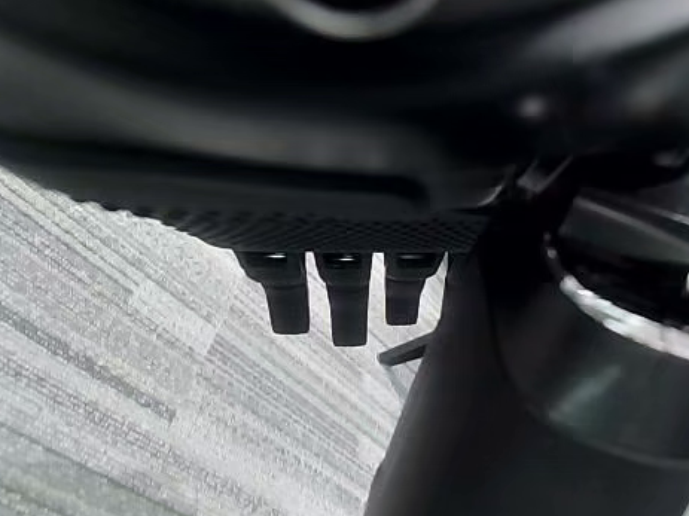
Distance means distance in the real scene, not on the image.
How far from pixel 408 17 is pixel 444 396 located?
0.046m

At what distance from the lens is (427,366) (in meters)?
0.068

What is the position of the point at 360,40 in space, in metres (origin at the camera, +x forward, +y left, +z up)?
(0.046, -0.002, 0.021)

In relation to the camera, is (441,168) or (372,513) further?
(372,513)

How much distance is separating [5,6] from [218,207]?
2.9cm

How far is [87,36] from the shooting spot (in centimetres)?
4.8

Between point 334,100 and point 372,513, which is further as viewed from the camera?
point 372,513

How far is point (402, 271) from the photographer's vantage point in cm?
13.2

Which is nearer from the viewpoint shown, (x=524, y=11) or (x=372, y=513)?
(x=524, y=11)

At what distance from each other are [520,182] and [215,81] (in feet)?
0.128

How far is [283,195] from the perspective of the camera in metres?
0.063

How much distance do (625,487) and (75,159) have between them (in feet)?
0.246

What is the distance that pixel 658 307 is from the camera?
0.055 metres

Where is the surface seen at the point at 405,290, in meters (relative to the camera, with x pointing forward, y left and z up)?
(0.156, -0.021, -0.011)

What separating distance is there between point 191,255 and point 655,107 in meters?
0.558

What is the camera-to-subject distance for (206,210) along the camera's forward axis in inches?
2.80

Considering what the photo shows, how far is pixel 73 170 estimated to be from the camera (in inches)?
2.41

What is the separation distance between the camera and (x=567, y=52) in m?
0.045

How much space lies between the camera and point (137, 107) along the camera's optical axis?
0.053 m

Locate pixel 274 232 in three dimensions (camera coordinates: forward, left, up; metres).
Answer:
(0.087, 0.013, 0.004)

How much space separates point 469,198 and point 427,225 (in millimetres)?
13
